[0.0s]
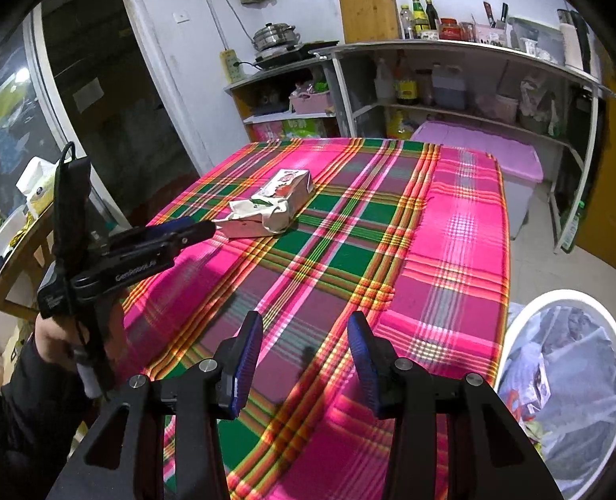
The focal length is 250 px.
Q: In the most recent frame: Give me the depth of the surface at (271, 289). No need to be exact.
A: 9 inches
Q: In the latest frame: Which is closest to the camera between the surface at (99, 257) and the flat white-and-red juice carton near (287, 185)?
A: The surface at (99, 257)
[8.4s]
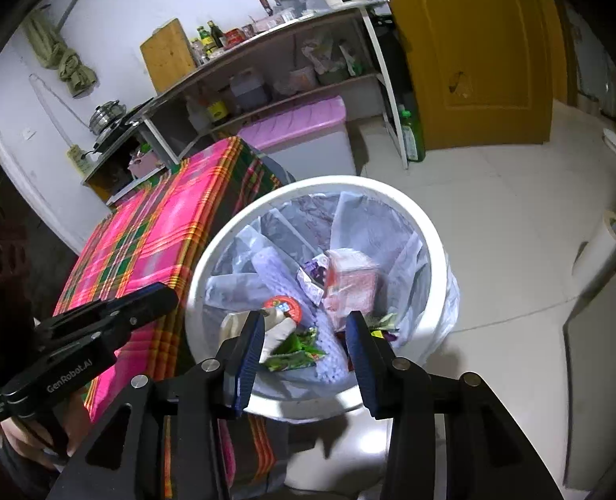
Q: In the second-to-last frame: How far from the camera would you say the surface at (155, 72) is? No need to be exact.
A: 36 inches
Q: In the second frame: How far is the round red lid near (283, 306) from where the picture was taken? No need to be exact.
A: 11 inches
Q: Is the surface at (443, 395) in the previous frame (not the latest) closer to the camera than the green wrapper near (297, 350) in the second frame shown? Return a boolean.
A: True
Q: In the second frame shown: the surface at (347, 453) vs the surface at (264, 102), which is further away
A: The surface at (264, 102)
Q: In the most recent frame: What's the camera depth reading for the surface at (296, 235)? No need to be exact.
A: 13 inches
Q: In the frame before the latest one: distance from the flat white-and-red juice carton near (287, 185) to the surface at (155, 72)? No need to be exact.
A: 54 inches
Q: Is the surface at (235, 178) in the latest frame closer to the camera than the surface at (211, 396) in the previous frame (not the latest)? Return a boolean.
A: False
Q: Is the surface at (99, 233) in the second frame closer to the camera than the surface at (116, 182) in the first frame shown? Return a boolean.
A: True
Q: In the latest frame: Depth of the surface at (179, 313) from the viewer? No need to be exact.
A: 8 inches
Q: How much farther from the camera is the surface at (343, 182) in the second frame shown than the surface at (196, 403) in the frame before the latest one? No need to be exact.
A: 8 inches
